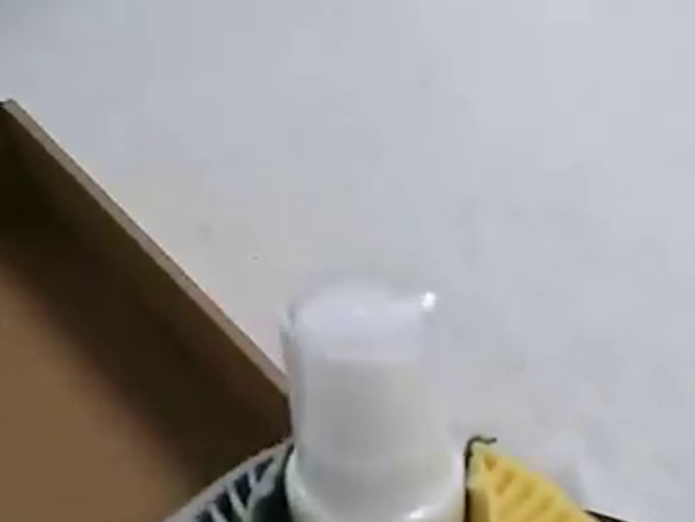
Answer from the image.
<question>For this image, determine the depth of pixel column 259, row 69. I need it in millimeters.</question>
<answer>~393 millimetres</answer>
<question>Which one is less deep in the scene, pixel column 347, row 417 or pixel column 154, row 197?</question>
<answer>pixel column 347, row 417</answer>
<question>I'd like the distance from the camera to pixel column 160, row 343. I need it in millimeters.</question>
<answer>~317 millimetres</answer>
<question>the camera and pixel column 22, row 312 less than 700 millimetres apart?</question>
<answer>yes</answer>
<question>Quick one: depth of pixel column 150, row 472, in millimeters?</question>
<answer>~290 millimetres</answer>
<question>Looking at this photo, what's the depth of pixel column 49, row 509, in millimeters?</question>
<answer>~285 millimetres</answer>
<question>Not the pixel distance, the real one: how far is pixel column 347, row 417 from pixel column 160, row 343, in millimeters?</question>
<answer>~221 millimetres</answer>
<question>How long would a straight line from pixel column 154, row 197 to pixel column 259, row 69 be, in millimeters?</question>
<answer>~81 millimetres</answer>
